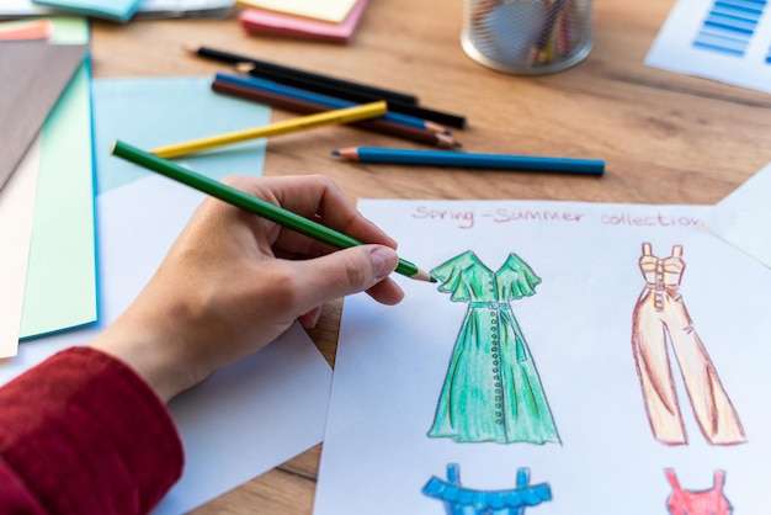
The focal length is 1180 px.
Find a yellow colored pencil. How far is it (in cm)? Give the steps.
Position in the image: (276, 129)
Edges: (155, 154), (387, 105)
Size in the image = √((387 - 155)² + (154 - 105)²) = 237 px
Actual size ≈ 15.1 cm
Depth = focal length × actual size / size in the image = 1180 × 15.1 / 237 = 75.2 cm
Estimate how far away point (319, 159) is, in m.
0.75
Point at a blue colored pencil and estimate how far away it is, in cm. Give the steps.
Position in the image: (473, 159)
Edges: (333, 152), (604, 166)
Size in the image = √((604 - 333)² + (166 - 152)²) = 271 px
Actual size ≈ 16.8 cm
Depth = focal length × actual size / size in the image = 1180 × 16.8 / 271 = 73.2 cm
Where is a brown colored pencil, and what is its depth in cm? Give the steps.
Position in the image: (318, 107)
Edges: (212, 85), (458, 144)
Size in the image = √((458 - 212)² + (144 - 85)²) = 253 px
Actual size ≈ 16.3 cm
Depth = focal length × actual size / size in the image = 1180 × 16.3 / 253 = 76.0 cm
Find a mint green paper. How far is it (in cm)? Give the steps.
Position in the image: (64, 208)
Edges: (54, 332), (76, 19)
Size in the image = √((76 - 54)² + (332 - 19)²) = 314 px
Actual size ≈ 18.8 cm
Depth = focal length × actual size / size in the image = 1180 × 18.8 / 314 = 70.6 cm
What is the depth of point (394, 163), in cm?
73.9
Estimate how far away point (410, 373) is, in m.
0.63
